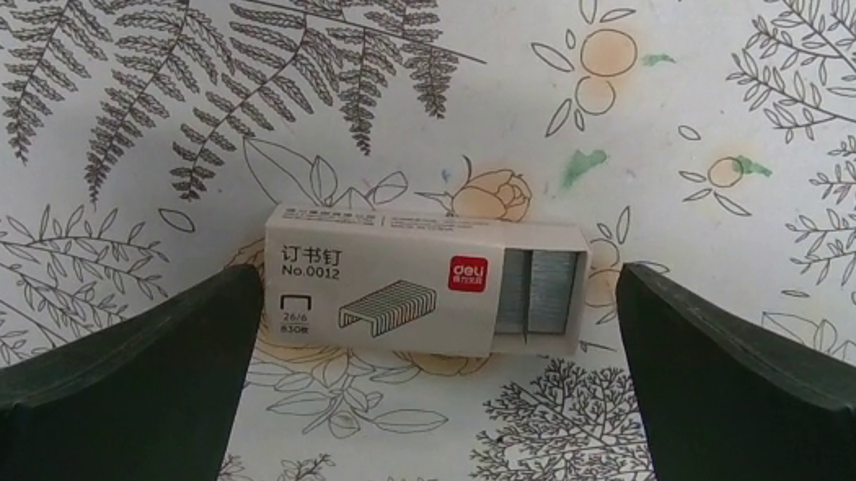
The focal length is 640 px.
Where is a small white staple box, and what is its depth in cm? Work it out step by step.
Pixel: (387, 281)
Endpoints: (266, 273), (585, 295)
Apparent size = sqrt((585 - 266)^2 + (295 - 273)^2) = 320 px
Real size ≈ 7.4 cm
Depth = focal length * real size / apparent size = 640 * 7.4 / 320 = 14.8 cm
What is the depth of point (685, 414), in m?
0.109
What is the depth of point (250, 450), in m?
0.184
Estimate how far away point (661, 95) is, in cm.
14.9
